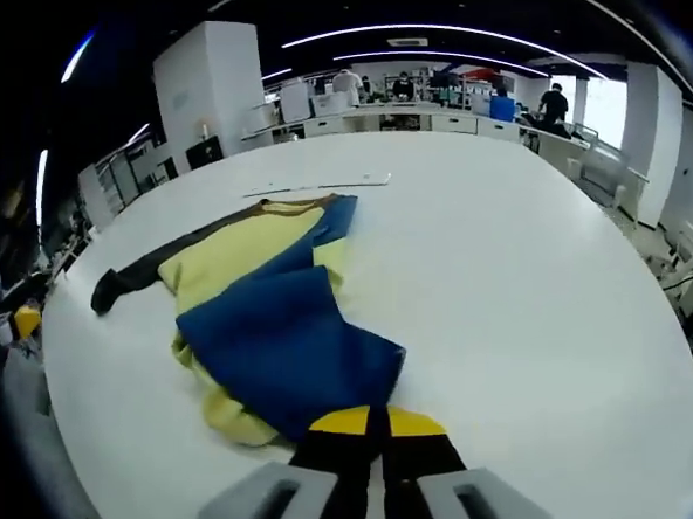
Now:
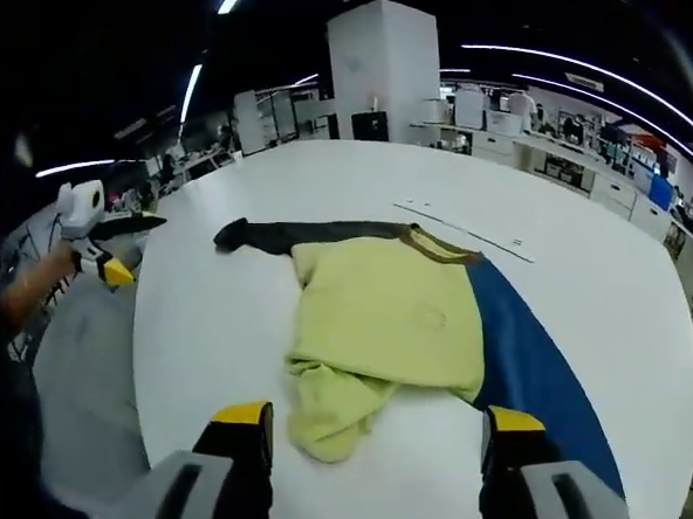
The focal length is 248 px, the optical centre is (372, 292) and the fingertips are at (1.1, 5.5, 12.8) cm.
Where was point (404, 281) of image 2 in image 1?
[267, 240]
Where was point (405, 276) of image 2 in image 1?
[267, 236]
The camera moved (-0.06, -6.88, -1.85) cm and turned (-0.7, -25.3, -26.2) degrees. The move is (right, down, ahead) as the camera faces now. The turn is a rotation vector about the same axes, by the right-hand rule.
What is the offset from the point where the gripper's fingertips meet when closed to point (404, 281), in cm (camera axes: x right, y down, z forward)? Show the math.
In image 1: (267, 240)
Lens distortion: too large to triangulate
Depth by eye ~ 29.1 cm
Right of the camera = (x - centre x) * depth / focal length = (404 - 372) * 29.1 / 248 = 3.8 cm
Down from the camera = (y - centre y) * depth / focal length = (281 - 292) * 29.1 / 248 = -1.3 cm
From the fingertips = (right, down, depth) - fingertips = (3.8, -1.3, 29.1) - (1.1, 5.5, 12.8) = (2.7, -6.8, 16.3) cm
Between the fingers? no
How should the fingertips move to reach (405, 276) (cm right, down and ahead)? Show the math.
In image 1: (267, 236)
Lens distortion: too large to triangulate
Depth by eye ~ 29.5 cm
Right of the camera = (x - centre x) * depth / focal length = (405 - 372) * 29.5 / 248 = 3.9 cm
Down from the camera = (y - centre y) * depth / focal length = (276 - 292) * 29.5 / 248 = -1.9 cm
From the fingertips = (right, down, depth) - fingertips = (3.9, -1.9, 29.5) - (1.1, 5.5, 12.8) = (2.8, -7.4, 16.7) cm
Between the fingers? no
